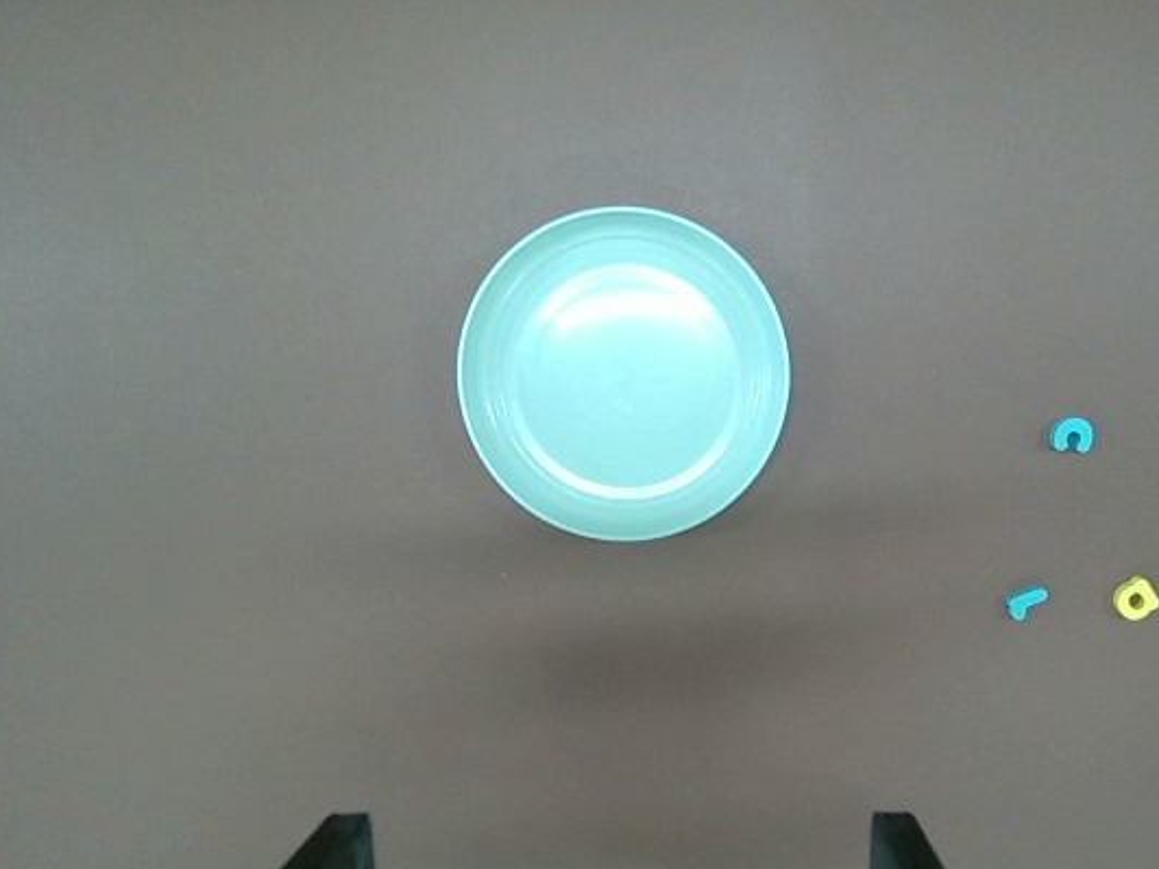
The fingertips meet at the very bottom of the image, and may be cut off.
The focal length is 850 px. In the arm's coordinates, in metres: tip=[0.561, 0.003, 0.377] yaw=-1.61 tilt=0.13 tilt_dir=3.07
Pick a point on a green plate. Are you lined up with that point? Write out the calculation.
Green plate: pixel (624, 373)
Going straight down, the gripper lands at: (663, 484)
Offset right in the picture ≈ -0.023 m
Offset up in the picture ≈ 0.069 m
Picture right, in the arm's axes = (cos(yaw), sin(yaw)) = (cos(-1.61), sin(-1.61)) = (-0.039, -0.999)
Picture up, in the arm's axes = (-sin(yaw), cos(yaw)) = (0.999, -0.039)
Move = offset right × picture right + offset up × picture up = -0.023 × (-0.039, -0.999) + 0.069 × (0.999, -0.039) = (0.070, 0.020) m
Goal = tip + move = (0.561, 0.003) + (0.070, 0.020) = (0.631, 0.023) m
Length of the move = √(0.070² + 0.020²) = 0.073 m
Lined up (within 0.02 m)? 0.073 ≥ 0.02, so no
